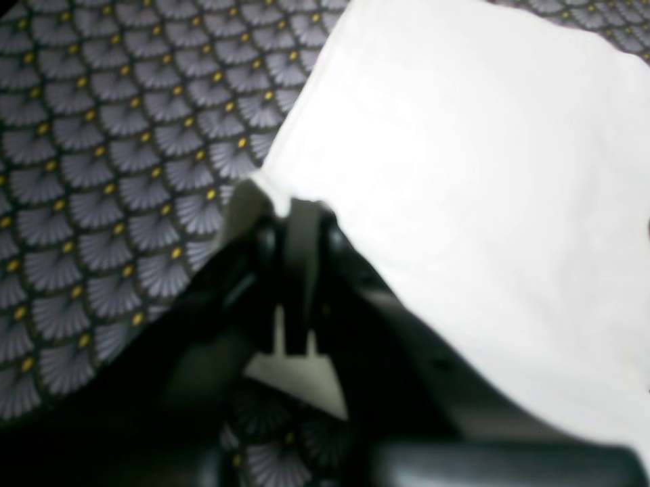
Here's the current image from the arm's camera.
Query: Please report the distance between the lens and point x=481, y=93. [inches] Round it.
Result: Roughly 11 in from the viewpoint.
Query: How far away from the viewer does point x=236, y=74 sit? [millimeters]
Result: Looks like 252 mm.
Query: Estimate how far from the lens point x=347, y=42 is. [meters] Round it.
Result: Looks like 0.28 m.
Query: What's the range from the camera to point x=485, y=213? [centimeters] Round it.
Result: The camera is 25 cm from point x=485, y=213.
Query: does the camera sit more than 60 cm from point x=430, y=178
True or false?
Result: false
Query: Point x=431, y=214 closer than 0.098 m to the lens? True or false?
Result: false
